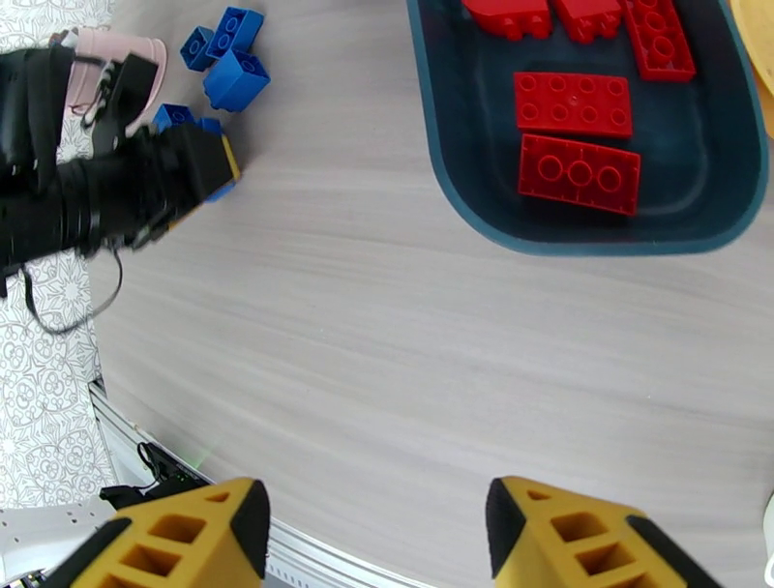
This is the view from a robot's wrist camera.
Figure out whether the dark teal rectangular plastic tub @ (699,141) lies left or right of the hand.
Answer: Right, I think.
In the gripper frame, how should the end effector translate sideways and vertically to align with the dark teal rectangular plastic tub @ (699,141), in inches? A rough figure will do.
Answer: It's 7 inches right and 4 inches up.
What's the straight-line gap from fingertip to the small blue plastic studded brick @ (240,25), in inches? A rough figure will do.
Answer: 13 inches in a straight line.
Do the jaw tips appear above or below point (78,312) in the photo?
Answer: In the photo, the jaw tips are below point (78,312).
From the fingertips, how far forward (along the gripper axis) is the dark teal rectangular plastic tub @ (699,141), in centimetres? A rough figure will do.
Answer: Around 12 centimetres forward.
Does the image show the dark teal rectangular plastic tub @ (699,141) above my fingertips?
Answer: Yes.
